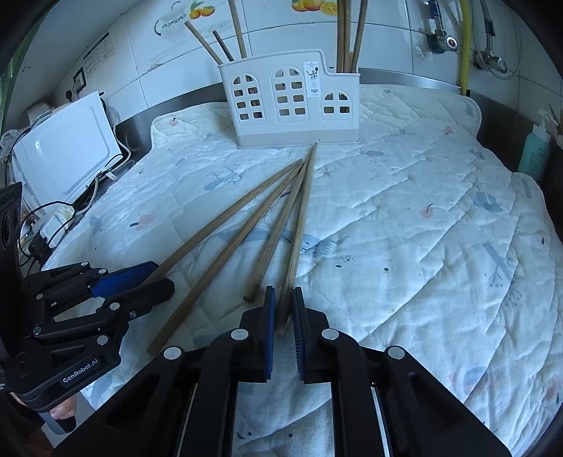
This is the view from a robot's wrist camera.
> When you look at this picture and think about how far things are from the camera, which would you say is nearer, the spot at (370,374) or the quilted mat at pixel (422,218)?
The spot at (370,374)
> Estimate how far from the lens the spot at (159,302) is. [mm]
Roughly 132 millimetres
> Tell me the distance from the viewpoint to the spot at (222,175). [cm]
Roughly 25.8 centimetres
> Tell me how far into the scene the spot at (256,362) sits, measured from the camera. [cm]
Roughly 6.7 centimetres
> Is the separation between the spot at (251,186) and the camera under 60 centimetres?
Yes
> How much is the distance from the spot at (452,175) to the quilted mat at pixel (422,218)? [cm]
Roughly 11.9 centimetres
